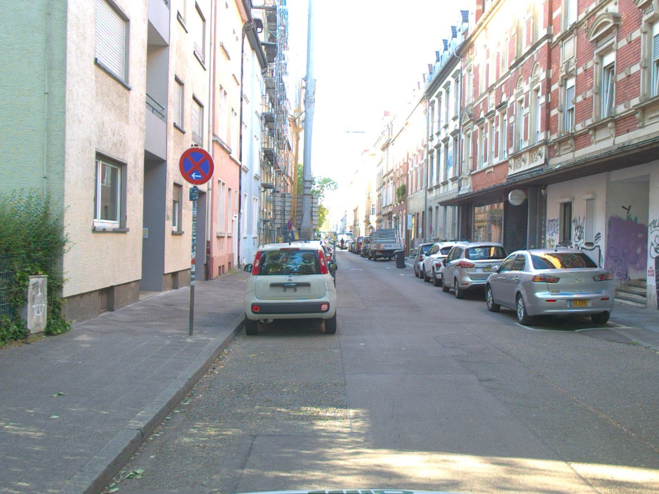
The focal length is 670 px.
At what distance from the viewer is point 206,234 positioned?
23191 mm

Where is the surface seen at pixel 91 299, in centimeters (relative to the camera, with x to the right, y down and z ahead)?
(-414, 87, 1154)

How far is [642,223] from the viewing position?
61.0 ft

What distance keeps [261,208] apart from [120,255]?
26.7m

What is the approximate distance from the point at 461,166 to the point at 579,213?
18.1 metres

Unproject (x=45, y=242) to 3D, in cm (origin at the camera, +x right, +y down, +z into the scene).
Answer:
(-414, -6, 966)

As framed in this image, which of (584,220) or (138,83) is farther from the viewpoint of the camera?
(584,220)

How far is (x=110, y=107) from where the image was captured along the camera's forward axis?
12.2 metres

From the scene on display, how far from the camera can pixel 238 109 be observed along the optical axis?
30763mm

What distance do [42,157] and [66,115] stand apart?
2.33 feet

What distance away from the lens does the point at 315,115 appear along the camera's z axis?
4446cm

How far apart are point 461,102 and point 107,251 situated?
3009 cm

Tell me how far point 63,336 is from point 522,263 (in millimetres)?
9466

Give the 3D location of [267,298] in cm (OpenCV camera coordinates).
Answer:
(-104, 84, 1129)

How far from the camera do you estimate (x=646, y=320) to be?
13.8 meters

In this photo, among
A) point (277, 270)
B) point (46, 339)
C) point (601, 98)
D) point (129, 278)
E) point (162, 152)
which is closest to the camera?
point (46, 339)

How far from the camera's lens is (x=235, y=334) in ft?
36.6

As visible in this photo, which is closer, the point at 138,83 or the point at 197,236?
the point at 138,83

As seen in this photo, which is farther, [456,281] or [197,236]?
[197,236]

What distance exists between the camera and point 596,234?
63.8ft

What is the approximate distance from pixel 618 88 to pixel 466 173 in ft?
62.4

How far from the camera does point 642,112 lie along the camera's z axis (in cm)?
1665

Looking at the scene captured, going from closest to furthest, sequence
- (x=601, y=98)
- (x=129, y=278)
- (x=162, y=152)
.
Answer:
(x=129, y=278)
(x=162, y=152)
(x=601, y=98)
